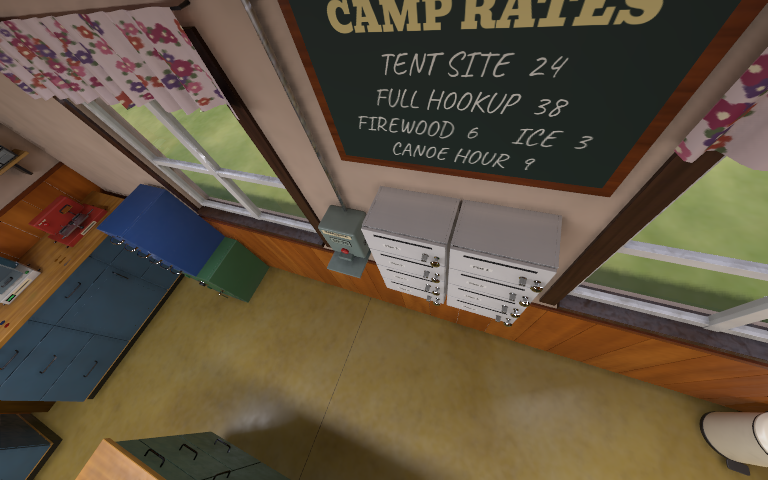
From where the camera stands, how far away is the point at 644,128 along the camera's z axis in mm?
547

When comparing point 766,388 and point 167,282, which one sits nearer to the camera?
point 766,388

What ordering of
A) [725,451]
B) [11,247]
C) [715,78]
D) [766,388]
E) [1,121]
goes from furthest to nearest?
[11,247] > [1,121] > [725,451] > [766,388] > [715,78]

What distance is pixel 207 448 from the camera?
1751mm

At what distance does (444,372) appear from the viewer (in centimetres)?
206.2

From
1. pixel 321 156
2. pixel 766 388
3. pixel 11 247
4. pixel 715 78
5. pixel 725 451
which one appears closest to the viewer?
pixel 715 78

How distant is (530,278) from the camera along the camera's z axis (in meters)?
0.831

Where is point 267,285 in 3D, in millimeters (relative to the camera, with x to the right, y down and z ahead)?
(-1159, 453, 2725)

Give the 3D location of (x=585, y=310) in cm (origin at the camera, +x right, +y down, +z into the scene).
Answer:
(91.8, 32.1, 124.7)

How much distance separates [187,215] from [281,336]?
124.2 centimetres

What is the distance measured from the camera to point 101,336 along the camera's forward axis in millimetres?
2331

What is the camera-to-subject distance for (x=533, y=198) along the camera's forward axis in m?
0.825

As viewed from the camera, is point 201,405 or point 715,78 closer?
point 715,78

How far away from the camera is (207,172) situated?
154.9 cm

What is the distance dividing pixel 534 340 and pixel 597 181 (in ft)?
5.155

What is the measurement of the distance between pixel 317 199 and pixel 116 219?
61.03 inches

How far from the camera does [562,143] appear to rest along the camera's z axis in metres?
0.633

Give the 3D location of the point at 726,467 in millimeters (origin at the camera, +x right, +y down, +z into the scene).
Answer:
(1960, 1302, 1567)

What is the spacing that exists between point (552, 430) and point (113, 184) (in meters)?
3.843

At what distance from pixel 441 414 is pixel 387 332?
2.267 feet

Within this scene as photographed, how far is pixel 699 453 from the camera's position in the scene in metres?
1.614

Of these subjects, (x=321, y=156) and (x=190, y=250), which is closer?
(x=321, y=156)

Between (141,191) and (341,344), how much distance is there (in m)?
1.858
